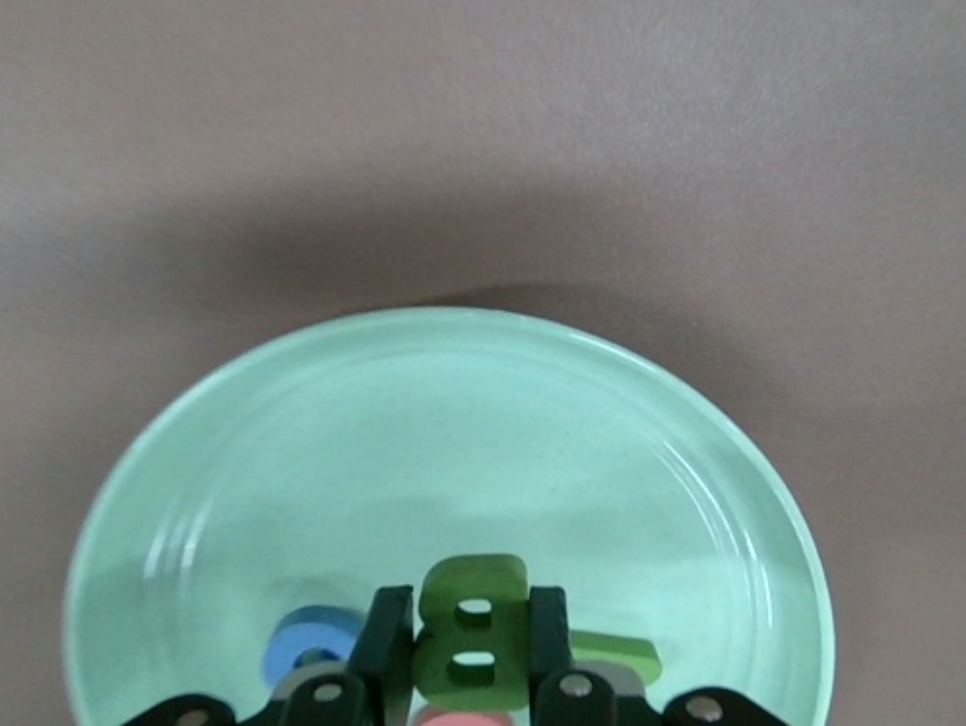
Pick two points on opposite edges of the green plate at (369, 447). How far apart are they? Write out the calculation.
Actual size ≈ 17.5 cm
Opposite edges: (86, 524), (804, 524)
Apparent size = 804 - 86 = 718 px
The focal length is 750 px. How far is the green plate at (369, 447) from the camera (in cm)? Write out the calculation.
Depth = focal length * actual size / apparent size = 750 * 17.5 / 718 = 18.3 cm
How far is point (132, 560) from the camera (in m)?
0.196
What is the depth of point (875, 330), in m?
0.196
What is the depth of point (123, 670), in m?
0.202
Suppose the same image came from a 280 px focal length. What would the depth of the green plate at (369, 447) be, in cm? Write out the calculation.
Depth = focal length * actual size / apparent size = 280 * 17.5 / 718 = 6.8 cm
